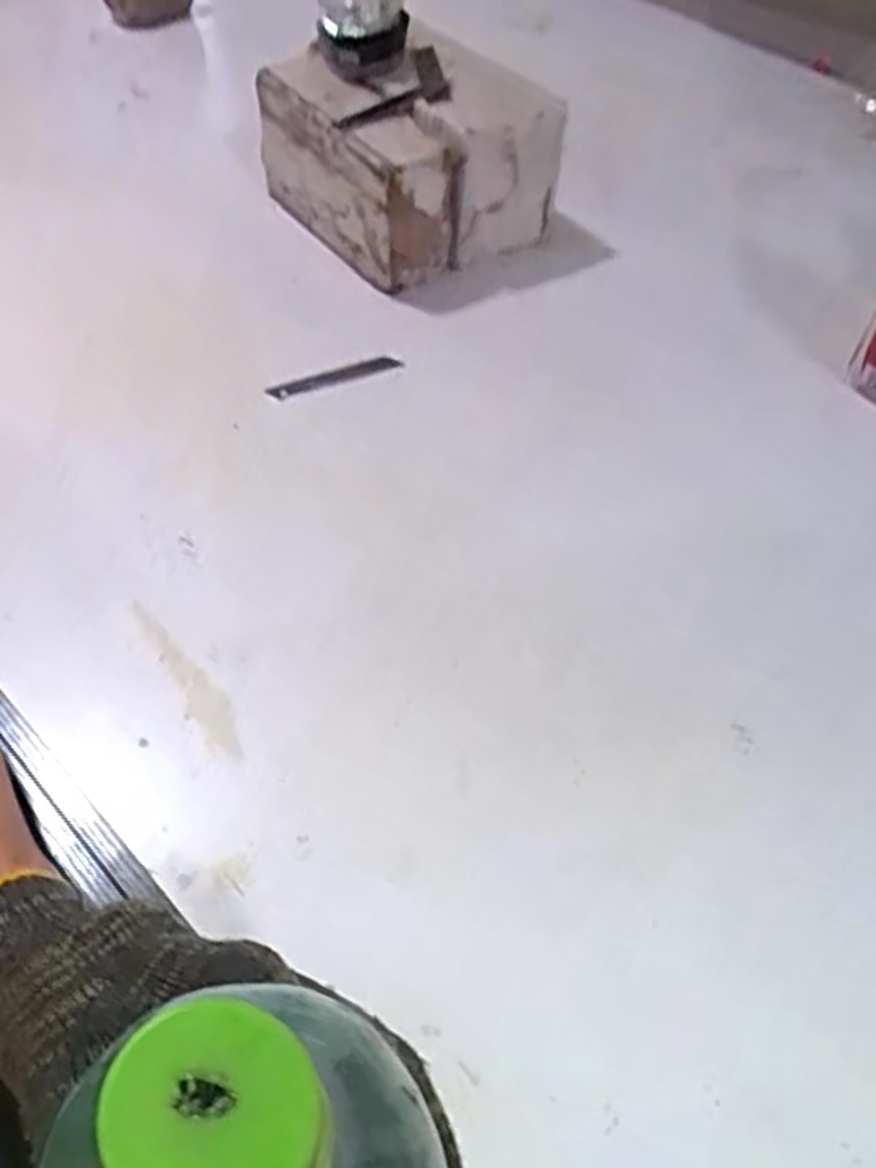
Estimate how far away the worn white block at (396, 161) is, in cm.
78.8
